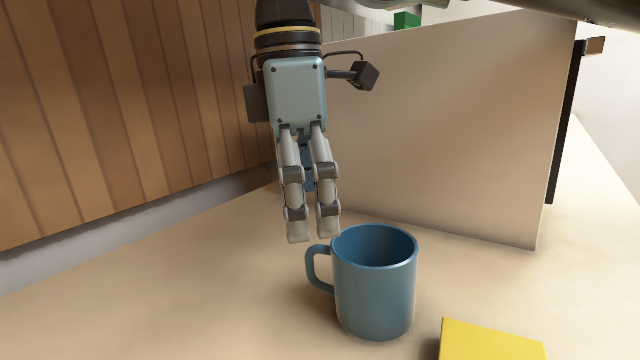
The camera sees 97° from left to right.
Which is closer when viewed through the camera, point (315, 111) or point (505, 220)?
point (315, 111)

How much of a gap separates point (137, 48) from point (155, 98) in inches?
4.13

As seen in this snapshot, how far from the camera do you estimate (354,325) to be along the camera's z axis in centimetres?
28.9

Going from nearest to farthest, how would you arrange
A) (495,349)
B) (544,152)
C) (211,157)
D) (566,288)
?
(495,349), (566,288), (544,152), (211,157)

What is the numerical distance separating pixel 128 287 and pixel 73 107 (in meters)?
0.374

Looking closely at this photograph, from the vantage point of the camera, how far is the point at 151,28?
0.629m

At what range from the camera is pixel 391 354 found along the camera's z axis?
27.5cm

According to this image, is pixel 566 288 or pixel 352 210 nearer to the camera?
pixel 566 288

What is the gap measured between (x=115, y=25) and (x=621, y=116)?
215.3 cm

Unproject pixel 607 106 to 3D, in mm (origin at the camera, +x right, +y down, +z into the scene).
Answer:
(1494, -382, 1489)

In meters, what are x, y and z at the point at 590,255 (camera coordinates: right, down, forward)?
(0.373, 0.104, 0.396)

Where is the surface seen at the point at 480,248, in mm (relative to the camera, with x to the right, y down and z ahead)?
(241, 103, 430)

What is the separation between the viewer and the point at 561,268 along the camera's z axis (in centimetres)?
37.5

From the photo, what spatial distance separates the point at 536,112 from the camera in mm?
364

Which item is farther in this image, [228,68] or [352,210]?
[228,68]

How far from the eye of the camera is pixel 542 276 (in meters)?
0.363

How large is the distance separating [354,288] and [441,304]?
0.129m

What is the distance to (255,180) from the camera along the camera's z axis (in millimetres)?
983

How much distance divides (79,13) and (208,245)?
492mm

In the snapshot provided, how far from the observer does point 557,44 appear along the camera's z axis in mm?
335

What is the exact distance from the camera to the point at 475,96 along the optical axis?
15.68 inches

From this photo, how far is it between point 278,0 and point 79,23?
53.1cm

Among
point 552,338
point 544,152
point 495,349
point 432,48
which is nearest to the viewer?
point 495,349
